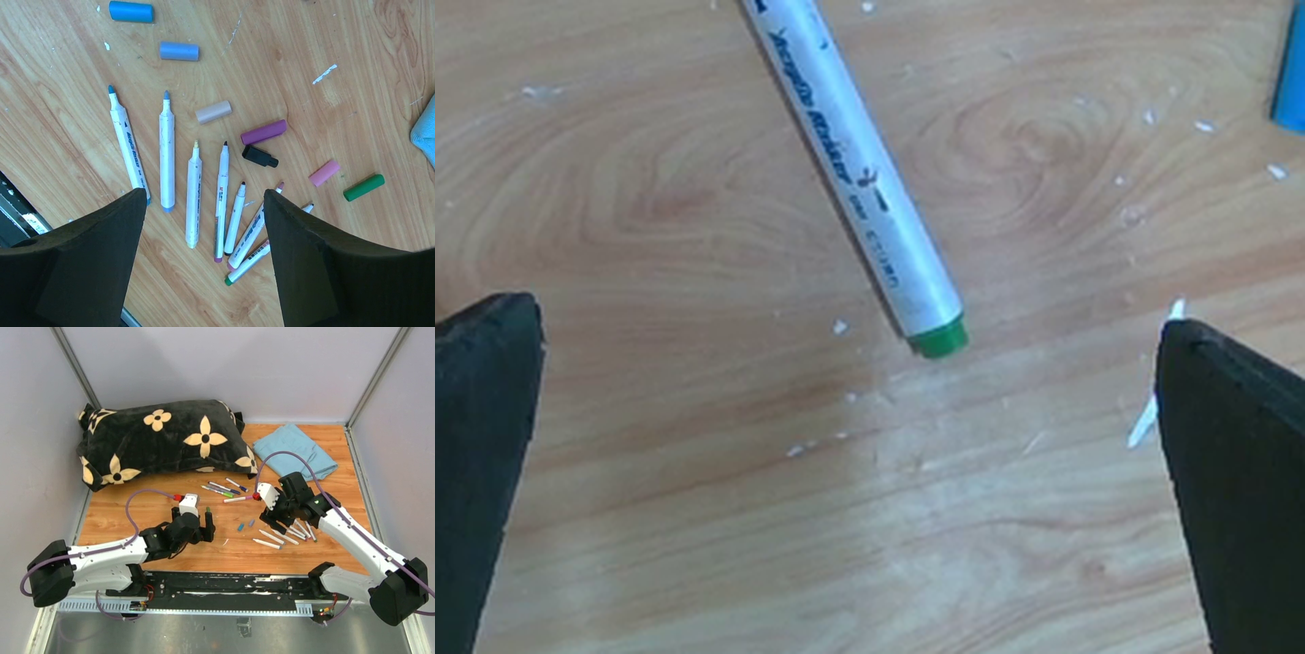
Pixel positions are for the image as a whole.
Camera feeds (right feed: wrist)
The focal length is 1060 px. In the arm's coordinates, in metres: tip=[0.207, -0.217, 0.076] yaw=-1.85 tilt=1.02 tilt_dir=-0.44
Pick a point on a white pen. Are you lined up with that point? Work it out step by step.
White pen: at (831, 104)
Going straight down, the gripper lands at: (767, 336)
Offset right in the image: about 0.009 m
Offset up in the image: about 0.045 m
Image right, in the arm's axes = (cos(yaw), sin(yaw)) = (cos(-1.85), sin(-1.85)) = (-0.276, -0.961)
Image up, in the arm's axes = (-sin(yaw), cos(yaw)) = (0.961, -0.276)
Move = offset right * image right + offset up * image up = 0.009 * (-0.276, -0.961) + 0.045 * (0.961, -0.276) = (0.041, -0.021) m
New position = tip + move = (0.207, -0.217) + (0.041, -0.021) = (0.248, -0.238) m
Length of the move = sqrt(0.041^2 + (-0.021)^2) = 0.046 m
Lined up (within 0.02 m)? 0.046 >= 0.02, so no
